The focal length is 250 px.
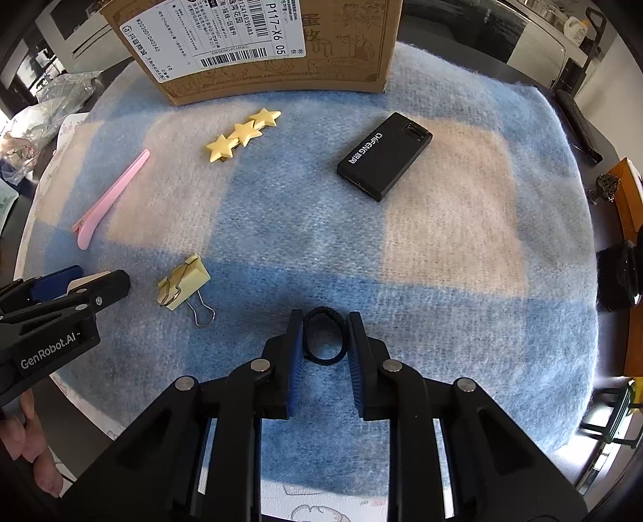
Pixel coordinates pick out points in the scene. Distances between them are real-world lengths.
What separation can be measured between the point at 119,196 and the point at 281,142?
0.139 meters

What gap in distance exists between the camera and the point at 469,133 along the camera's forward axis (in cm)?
14.7

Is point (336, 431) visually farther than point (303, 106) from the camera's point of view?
No

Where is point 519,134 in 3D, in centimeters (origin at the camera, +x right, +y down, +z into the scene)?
(17.1, -10.5, 14.5)

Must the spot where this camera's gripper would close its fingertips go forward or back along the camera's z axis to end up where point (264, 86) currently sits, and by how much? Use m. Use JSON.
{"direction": "forward", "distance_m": 0.028}

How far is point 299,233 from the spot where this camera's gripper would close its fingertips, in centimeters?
5.1

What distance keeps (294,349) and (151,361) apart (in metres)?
0.097

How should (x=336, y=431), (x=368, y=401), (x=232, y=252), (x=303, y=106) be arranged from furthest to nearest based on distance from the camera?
(x=303, y=106) → (x=232, y=252) → (x=336, y=431) → (x=368, y=401)

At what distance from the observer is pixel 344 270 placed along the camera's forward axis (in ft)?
0.415

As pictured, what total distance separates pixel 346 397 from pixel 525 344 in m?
0.115

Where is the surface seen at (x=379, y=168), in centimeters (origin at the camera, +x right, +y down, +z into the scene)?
(3.3, -5.1, 13.6)

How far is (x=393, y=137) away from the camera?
142mm

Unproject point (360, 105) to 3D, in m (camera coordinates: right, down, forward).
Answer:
(0.028, -0.111, 0.158)

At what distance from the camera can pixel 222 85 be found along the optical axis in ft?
0.499

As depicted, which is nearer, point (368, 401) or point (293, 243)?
point (368, 401)

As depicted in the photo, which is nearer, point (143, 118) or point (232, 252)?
point (232, 252)

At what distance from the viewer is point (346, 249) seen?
0.130 meters

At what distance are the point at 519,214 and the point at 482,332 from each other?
8.9cm

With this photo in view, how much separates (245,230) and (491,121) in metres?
0.209

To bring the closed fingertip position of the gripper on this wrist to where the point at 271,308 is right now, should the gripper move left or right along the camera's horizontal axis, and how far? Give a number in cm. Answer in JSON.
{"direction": "left", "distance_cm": 2.7}

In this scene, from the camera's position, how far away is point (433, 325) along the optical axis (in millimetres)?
116

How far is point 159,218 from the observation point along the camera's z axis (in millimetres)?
138

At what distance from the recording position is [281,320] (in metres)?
0.120

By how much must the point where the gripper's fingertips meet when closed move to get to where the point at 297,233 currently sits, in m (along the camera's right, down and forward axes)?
(-0.015, -0.049, 0.004)

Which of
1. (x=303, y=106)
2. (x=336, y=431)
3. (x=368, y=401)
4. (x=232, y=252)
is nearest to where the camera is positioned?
(x=368, y=401)

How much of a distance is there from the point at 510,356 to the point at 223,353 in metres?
0.164

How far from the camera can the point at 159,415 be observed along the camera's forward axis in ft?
0.164
